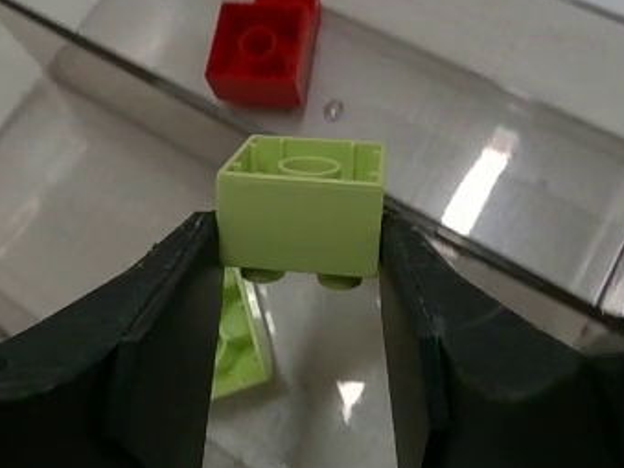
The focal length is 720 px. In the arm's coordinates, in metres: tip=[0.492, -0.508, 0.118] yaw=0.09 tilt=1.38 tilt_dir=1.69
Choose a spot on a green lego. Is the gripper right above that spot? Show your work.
Green lego: at (299, 201)
Spot straight below the gripper: (299, 227)
Gap right in the picture: about 0.003 m
Gap up in the picture: about -0.002 m
Picture right, in the arm's axes = (cos(yaw), sin(yaw)) = (cos(0.09), sin(0.09)) = (0.996, 0.090)
Picture up, in the arm's axes = (-sin(yaw), cos(yaw)) = (-0.090, 0.996)
Move = gap right * picture right + gap up * picture up = 0.003 * (0.996, 0.090) + (-0.002) * (-0.090, 0.996) = (0.003, -0.002) m
Goal = tip + move = (0.492, -0.508) + (0.003, -0.002) = (0.495, -0.510) m
Length of the move = sqrt(0.003^2 + (-0.002)^2) = 0.004 m
Lined up (within 0.02 m)? 0.004 < 0.02, so yes
